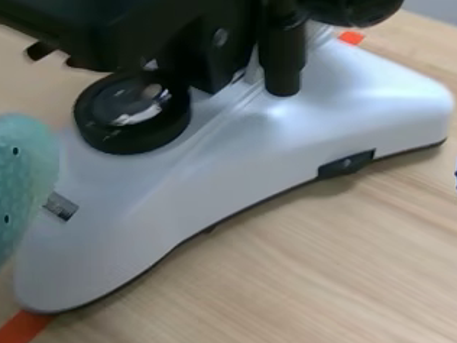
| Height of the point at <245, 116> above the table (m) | 0.07 |
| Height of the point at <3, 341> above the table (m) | 0.00 |
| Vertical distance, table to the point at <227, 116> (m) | 0.07 |
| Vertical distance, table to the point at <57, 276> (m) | 0.03 |
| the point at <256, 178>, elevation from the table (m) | 0.04 |
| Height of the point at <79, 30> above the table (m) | 0.18 |
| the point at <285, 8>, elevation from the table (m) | 0.14 |
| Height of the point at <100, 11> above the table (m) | 0.18 |
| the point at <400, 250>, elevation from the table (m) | 0.00 |
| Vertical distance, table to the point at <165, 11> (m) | 0.18 |
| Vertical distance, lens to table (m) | 0.28 |
